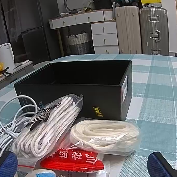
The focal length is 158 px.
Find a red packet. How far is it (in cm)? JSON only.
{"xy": [72, 160], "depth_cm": 15.3}
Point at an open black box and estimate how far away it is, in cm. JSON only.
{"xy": [83, 88], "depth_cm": 21.2}
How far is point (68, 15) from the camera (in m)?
2.135
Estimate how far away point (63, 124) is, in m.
0.183
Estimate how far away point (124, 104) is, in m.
0.226
